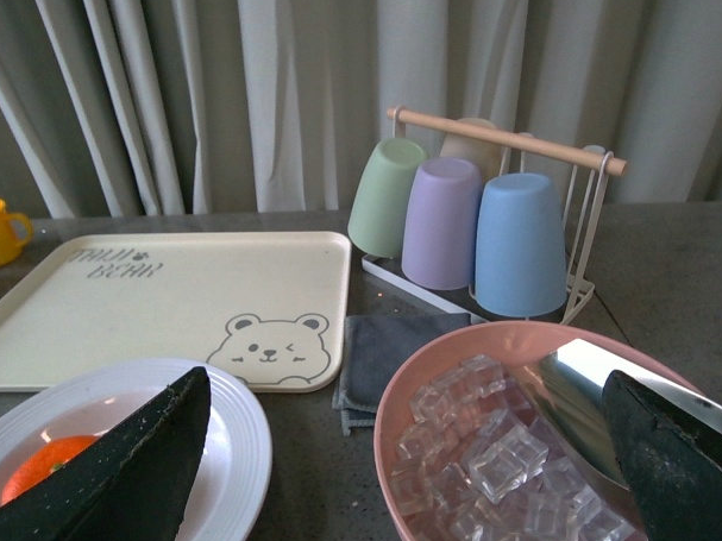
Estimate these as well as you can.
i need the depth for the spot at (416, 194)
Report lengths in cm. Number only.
40.9
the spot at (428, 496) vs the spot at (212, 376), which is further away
spot at (212, 376)
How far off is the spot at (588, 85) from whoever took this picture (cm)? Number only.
58.2
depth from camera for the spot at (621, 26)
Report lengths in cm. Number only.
58.0
